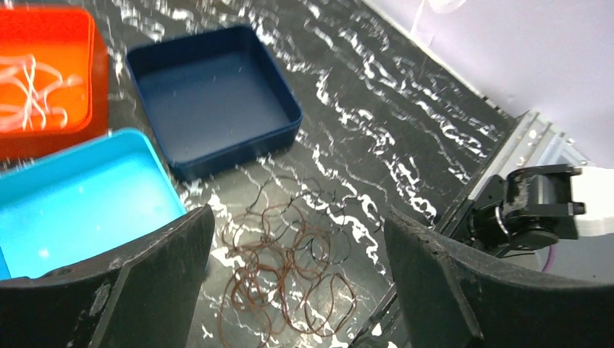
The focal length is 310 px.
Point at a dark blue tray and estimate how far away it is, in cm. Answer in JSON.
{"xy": [224, 115], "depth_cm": 45.5}
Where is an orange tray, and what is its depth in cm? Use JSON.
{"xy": [52, 32], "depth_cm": 42.9}
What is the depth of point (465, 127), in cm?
54.6
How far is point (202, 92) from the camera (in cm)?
46.2
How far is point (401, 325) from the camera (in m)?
0.394
